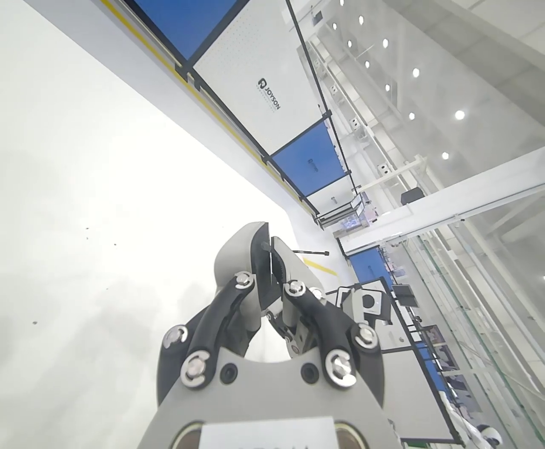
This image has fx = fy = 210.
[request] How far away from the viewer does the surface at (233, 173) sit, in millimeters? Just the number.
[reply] 540
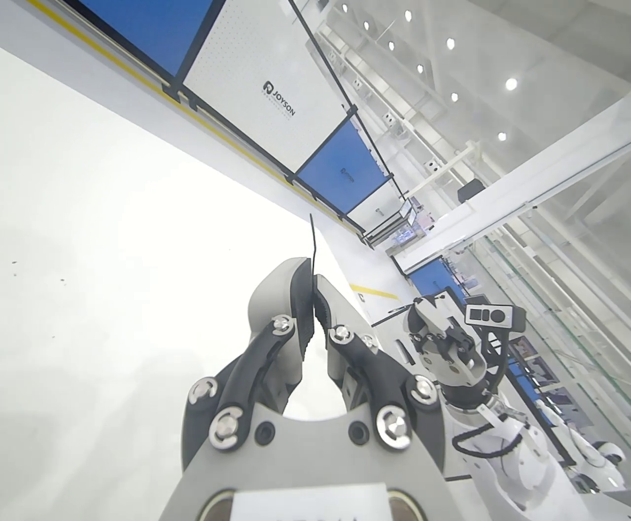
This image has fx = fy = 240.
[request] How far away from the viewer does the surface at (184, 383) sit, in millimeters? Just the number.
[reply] 216
